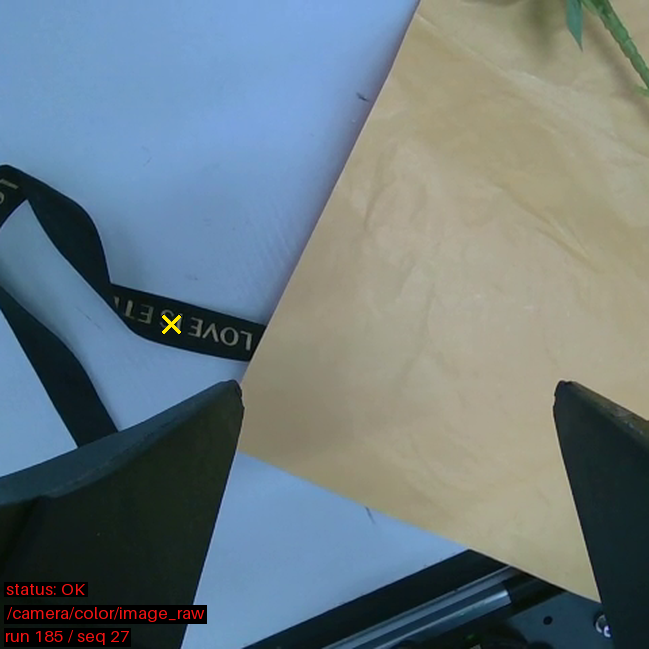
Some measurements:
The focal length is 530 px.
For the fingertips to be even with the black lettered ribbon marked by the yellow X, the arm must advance 98 millimeters.
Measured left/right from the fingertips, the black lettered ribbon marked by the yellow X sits 119 millimeters to the left.
